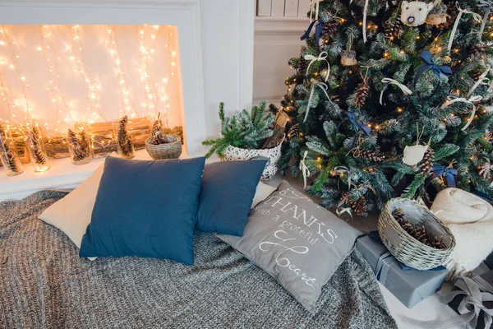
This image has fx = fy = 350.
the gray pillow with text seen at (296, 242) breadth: 1.2 feet
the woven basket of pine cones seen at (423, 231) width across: 0.9 feet
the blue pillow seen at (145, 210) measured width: 1.5 feet
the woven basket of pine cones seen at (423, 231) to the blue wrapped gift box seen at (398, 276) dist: 0.6 feet
